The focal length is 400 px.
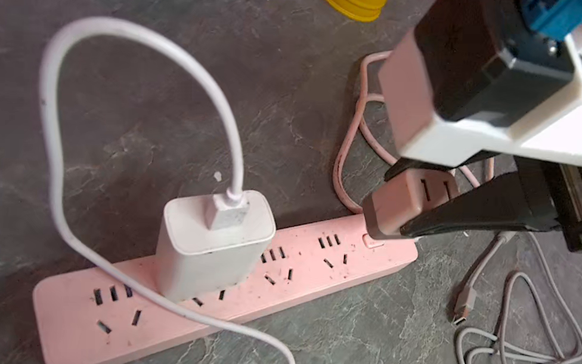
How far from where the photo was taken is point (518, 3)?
0.312ft

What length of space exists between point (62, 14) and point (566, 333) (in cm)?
49.6

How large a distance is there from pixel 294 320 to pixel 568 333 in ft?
0.965

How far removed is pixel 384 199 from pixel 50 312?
0.167 metres

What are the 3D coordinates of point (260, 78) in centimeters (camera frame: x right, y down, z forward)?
(-2.1, -8.2, 37.4)

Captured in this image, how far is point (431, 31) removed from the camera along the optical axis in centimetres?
10.7

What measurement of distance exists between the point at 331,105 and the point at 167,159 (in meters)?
0.158

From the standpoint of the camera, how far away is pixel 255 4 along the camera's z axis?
1.376 ft

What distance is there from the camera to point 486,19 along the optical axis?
89 millimetres

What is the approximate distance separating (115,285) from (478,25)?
201mm

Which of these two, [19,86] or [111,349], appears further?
[19,86]

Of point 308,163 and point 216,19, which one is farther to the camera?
point 216,19

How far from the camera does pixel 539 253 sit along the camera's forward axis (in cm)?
38.3

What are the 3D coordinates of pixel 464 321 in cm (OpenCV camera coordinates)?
(14.7, 11.2, 31.2)

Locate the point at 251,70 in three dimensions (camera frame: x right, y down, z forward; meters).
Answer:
(-0.029, -0.087, 0.373)

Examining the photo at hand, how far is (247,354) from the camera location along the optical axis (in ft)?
0.817

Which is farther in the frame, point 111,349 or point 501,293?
point 501,293

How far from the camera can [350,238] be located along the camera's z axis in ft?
0.927

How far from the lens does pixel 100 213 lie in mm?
268

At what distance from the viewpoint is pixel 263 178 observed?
0.320 meters

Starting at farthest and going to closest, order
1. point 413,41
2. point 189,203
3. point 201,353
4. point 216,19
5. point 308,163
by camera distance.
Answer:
point 216,19 > point 308,163 > point 201,353 > point 189,203 > point 413,41

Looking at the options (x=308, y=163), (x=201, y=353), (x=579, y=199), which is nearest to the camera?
(x=579, y=199)

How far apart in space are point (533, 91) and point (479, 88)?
0.017 meters
